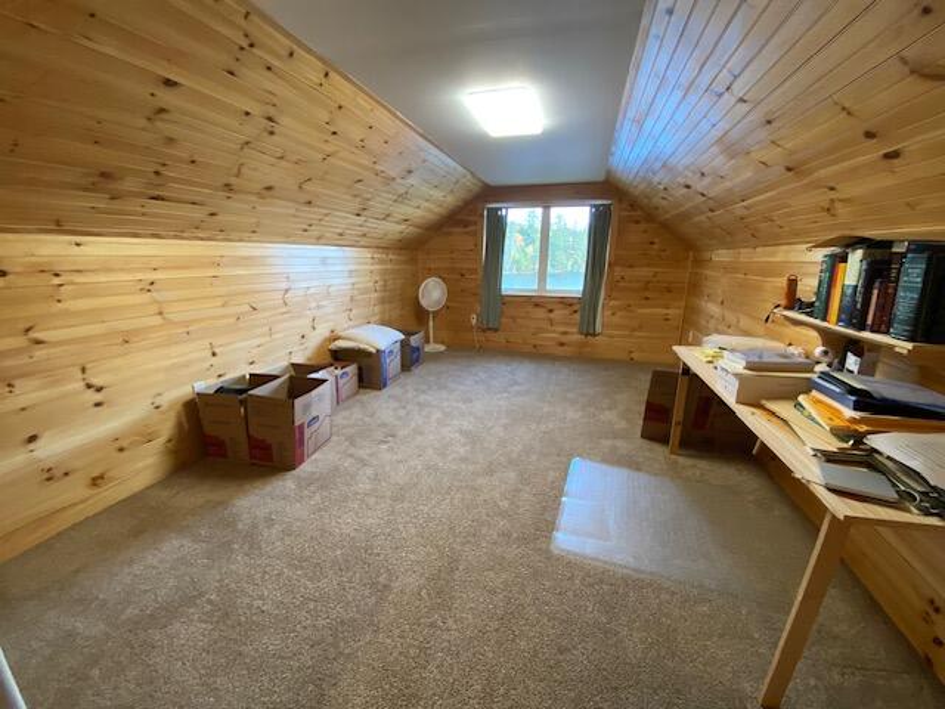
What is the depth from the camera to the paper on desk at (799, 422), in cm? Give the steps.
Edges: (761, 402), (849, 447)
True size parallel to the image plane ≈ 33.8 cm
Apparent size = √((849 - 761)² + (447 - 402)²) = 99 px
Focal length ≈ 400 px
Depth = focal length · true size / apparent size = 400 · 33.8 / 99 = 136.6 cm
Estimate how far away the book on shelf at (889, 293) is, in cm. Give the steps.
Edges: (896, 241), (877, 332)
True size parallel to the image plane ≈ 33.1 cm
Apparent size = √((896 - 877)² + (332 - 241)²) = 93 px
Depth = focal length · true size / apparent size = 400 · 33.1 / 93 = 142.4 cm
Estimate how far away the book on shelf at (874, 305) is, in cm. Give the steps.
Edges: (880, 276), (872, 332)
True size parallel to the image plane ≈ 20.6 cm
Apparent size = √((880 - 872)² + (332 - 276)²) = 57 px
Depth = focal length · true size / apparent size = 400 · 20.6 / 57 = 144.6 cm
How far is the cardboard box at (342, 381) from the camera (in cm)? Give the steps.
Edges: (338, 363), (338, 405)
True size parallel to the image plane ≈ 37.1 cm
Apparent size = 405 - 363 = 42 px
Depth = focal length · true size / apparent size = 400 · 37.1 / 42 = 353.3 cm
